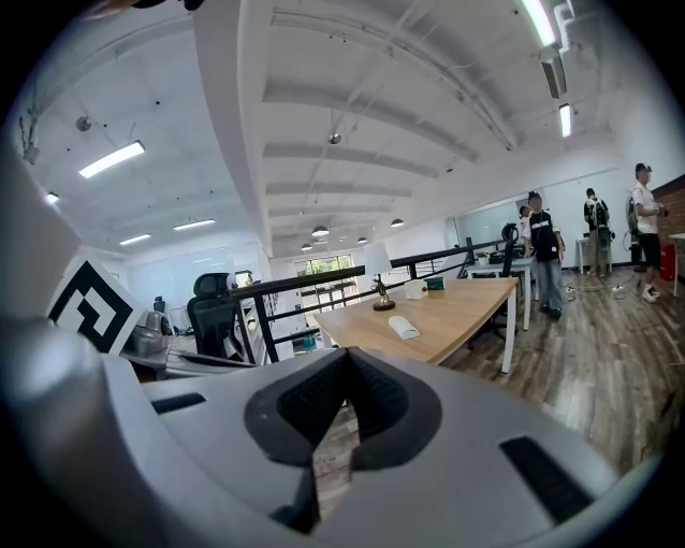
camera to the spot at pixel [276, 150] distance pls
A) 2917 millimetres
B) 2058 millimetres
A

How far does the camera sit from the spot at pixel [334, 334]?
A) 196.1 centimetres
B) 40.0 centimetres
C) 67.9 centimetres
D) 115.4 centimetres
C

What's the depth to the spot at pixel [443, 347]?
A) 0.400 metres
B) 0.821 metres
A

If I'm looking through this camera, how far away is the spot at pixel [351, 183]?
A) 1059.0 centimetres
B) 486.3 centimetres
B

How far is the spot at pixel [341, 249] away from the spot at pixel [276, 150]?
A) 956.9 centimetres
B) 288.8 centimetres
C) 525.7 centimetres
C

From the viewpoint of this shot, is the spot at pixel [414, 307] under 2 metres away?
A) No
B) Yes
B

